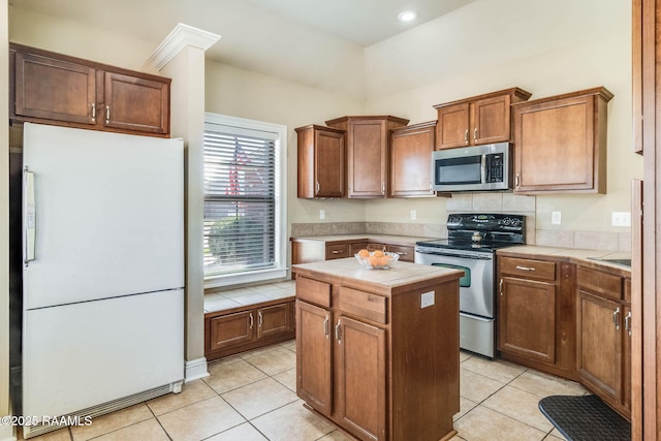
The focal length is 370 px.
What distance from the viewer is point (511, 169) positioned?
3346 mm

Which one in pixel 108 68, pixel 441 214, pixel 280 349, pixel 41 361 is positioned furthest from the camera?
pixel 441 214

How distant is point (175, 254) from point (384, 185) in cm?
258

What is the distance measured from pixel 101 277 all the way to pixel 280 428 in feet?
4.80

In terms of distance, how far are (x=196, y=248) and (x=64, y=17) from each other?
2.07m

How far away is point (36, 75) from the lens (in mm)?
2381

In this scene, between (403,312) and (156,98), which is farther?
(156,98)

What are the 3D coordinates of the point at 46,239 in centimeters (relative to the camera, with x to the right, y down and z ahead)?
(-167, 11, 216)

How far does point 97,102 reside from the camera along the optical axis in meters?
2.61

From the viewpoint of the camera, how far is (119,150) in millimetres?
2398

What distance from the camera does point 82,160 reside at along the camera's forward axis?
89.0 inches

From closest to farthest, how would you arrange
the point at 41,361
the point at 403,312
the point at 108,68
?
1. the point at 403,312
2. the point at 41,361
3. the point at 108,68

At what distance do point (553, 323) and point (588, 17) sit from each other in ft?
8.37

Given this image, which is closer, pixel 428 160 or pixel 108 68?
pixel 108 68

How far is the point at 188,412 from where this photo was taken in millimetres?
2412

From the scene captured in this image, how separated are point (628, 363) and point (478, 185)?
1.81 meters

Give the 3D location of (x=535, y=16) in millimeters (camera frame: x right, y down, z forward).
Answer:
(1825, -1820, 3268)

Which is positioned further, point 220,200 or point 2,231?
point 220,200

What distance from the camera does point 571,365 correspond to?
2.77 m

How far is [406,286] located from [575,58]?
2.92 metres

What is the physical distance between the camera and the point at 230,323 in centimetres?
326

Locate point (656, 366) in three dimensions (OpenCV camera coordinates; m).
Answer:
(0.74, 0.33, 0.83)

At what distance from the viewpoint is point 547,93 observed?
11.3 ft
